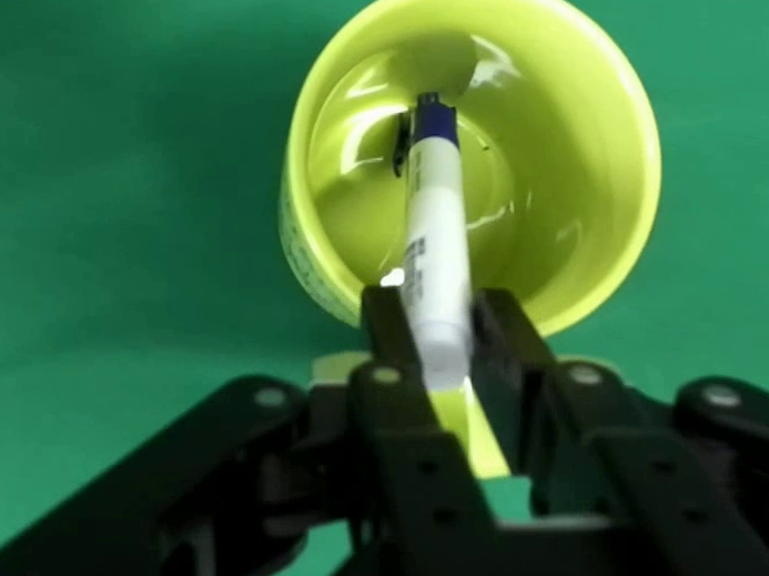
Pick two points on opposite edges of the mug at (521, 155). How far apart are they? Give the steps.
True span ≈ 8.5 cm
Endpoints: (288, 141), (660, 164)
Apparent span = √((660 − 288)² + (164 − 141)²) = 373 px
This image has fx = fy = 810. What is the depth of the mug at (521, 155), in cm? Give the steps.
Distance = focal length × true span / apparent span = 810 × 8.5 / 373 = 18.5 cm
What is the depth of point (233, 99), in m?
0.28
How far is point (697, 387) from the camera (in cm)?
12.3
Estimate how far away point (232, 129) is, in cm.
27.8
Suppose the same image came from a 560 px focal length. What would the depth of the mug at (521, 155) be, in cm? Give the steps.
Distance = focal length × true span / apparent span = 560 × 8.5 / 373 = 12.8 cm
